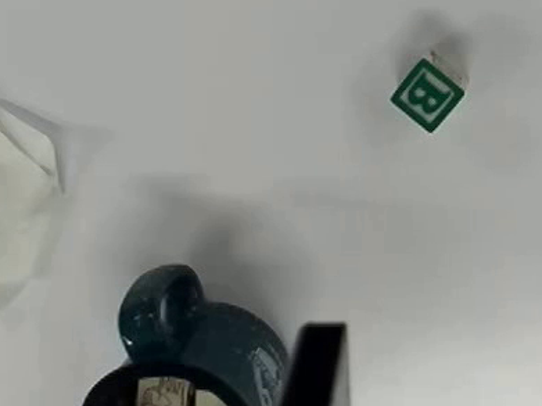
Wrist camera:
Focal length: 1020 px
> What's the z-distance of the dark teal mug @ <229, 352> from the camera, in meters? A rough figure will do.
0.60
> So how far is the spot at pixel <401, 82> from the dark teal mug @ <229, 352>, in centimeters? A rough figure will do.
19
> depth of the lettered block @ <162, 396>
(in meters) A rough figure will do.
0.64
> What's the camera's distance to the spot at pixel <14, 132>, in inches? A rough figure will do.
25
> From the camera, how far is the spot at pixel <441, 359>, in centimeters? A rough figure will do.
62
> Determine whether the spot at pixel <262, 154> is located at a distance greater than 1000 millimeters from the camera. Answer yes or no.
no
